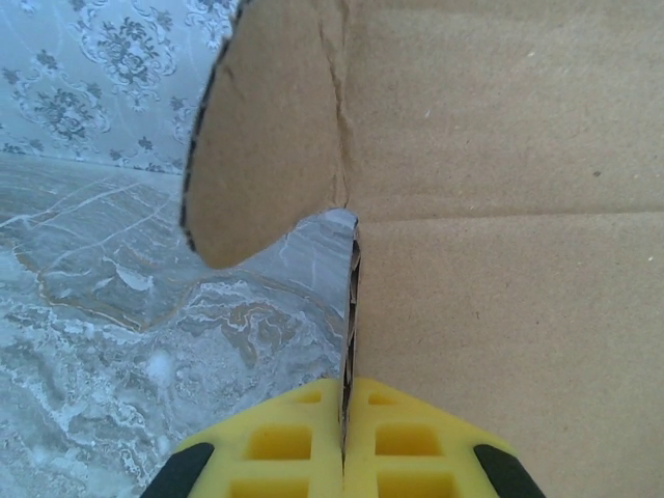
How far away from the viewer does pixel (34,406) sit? 23.1 centimetres
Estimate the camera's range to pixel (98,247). 29.9 centimetres
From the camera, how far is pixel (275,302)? 30.7 centimetres
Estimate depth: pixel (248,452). 6.5 centimetres
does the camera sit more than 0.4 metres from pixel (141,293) no
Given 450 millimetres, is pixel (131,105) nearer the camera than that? yes
